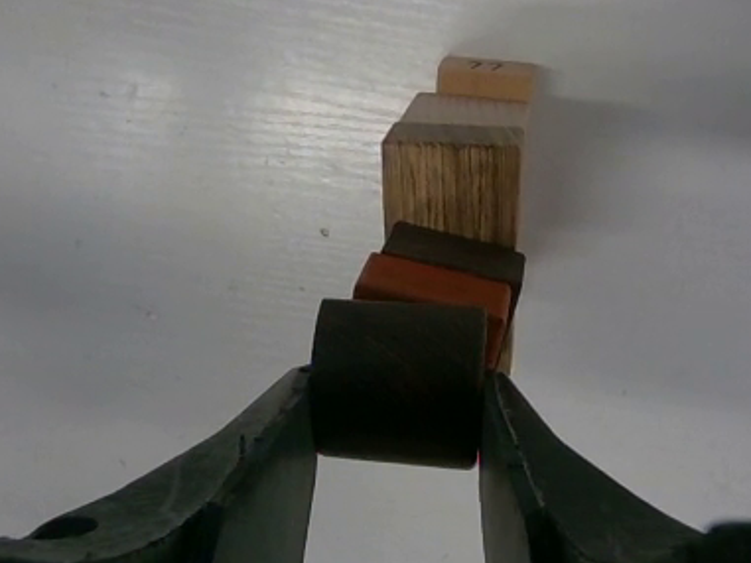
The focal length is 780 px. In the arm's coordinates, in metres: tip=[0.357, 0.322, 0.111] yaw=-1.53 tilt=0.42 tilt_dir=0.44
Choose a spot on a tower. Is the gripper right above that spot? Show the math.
Tower: at (454, 180)
Going straight down, the gripper lands at: (398, 389)
Gap right in the picture: about 0.005 m
Gap up in the picture: about 0.030 m
Picture right, in the arm's axes = (cos(yaw), sin(yaw)) = (cos(-1.53), sin(-1.53)) = (0.041, -0.999)
Picture up, in the arm's axes = (-sin(yaw), cos(yaw)) = (0.999, 0.041)
Move = gap right * picture right + gap up * picture up = 0.005 * (0.041, -0.999) + 0.030 * (0.999, 0.041) = (0.030, -0.004) m
Goal = tip + move = (0.357, 0.322) + (0.030, -0.004) = (0.387, 0.318) m
Length of the move = sqrt(0.030^2 + (-0.004)^2) = 0.030 m
Lined up (within 0.02 m)? 0.030 >= 0.02, so no
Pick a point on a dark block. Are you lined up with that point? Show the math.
Dark block: at (399, 361)
Going straight down, the gripper lands at: (398, 389)
Gap right in the picture: about 0.001 m
Gap up in the picture: about 0.011 m
Picture right, in the arm's axes = (cos(yaw), sin(yaw)) = (cos(-1.53), sin(-1.53)) = (0.041, -0.999)
Picture up, in the arm's axes = (-sin(yaw), cos(yaw)) = (0.999, 0.041)
Move = gap right * picture right + gap up * picture up = 0.001 * (0.041, -0.999) + 0.011 * (0.999, 0.041) = (0.011, -0.001) m
Goal = tip + move = (0.357, 0.322) + (0.011, -0.001) = (0.368, 0.321) m
Length of the move = sqrt(0.011^2 + (-0.001)^2) = 0.011 m
Lined up (within 0.02 m)? 0.011 < 0.02, so yes
